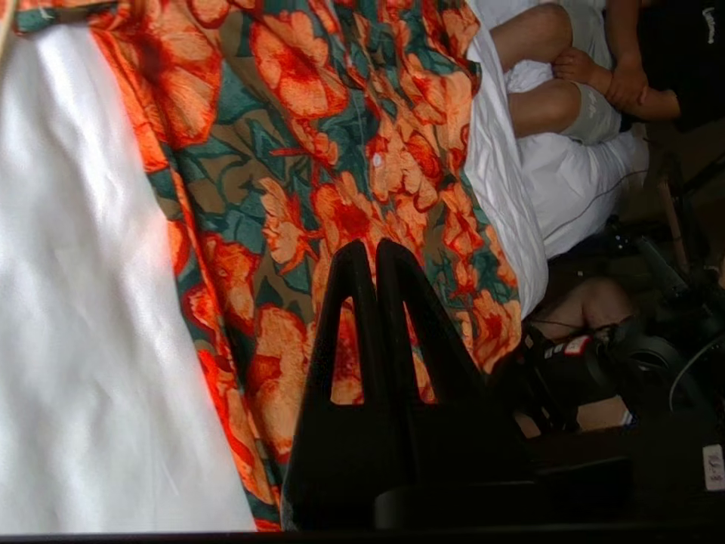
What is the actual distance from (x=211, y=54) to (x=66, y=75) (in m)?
0.10

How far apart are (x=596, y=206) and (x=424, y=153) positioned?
106.1cm

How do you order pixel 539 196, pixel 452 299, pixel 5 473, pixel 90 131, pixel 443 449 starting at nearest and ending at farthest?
pixel 443 449 → pixel 5 473 → pixel 90 131 → pixel 452 299 → pixel 539 196

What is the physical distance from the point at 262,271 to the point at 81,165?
13.1cm

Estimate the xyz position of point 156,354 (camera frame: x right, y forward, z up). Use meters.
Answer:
(-0.118, 0.270, -0.047)

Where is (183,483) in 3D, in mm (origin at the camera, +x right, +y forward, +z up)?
(-100, 263, -118)

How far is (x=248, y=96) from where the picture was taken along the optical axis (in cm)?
35.0

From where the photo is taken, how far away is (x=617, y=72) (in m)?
1.42

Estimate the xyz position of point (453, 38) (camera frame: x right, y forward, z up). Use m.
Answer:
(0.128, 0.709, 0.332)

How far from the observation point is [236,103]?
34.5 centimetres

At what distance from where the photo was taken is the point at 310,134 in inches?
16.74

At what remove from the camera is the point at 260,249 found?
0.34 metres

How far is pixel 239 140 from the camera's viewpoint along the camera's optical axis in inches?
13.46

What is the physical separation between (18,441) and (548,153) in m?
1.41

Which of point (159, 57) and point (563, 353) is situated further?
point (563, 353)

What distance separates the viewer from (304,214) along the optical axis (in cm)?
38.7

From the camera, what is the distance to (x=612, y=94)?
142.9 centimetres

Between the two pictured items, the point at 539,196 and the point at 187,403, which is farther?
the point at 539,196

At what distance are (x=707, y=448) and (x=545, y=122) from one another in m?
1.13

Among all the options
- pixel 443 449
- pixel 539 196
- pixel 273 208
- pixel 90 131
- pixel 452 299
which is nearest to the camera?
pixel 443 449

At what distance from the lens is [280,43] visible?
394mm

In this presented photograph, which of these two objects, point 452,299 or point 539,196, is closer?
point 452,299

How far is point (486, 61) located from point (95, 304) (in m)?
0.75
